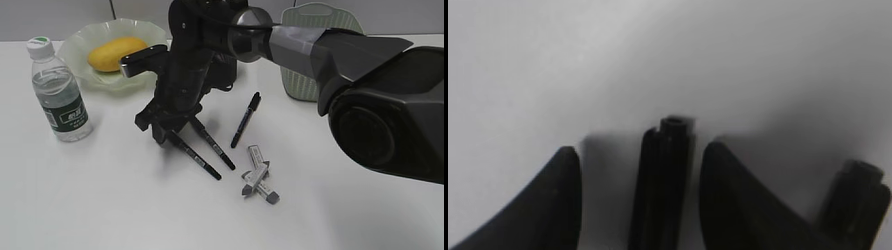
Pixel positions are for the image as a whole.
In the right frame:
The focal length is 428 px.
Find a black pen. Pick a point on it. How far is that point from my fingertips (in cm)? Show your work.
Where the fingertips would meet: pixel (641, 178), depth ≈ 12.1 cm
Black pen: pixel (660, 191), depth ≈ 11.9 cm
Ahead = object depth − fingertip depth = 11.9 − 12.1 = -0.2 cm
Right of the fingertips ≈ 0.5 cm
Down from the fingertips ≈ 0.3 cm
Straight-line distance = √(ahead² + right² + down²) = √((-0.2)² + 0.5² + 0.3²) = 0.6 cm
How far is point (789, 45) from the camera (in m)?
0.115
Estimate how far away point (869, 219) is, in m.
0.110
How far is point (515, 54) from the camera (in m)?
0.129
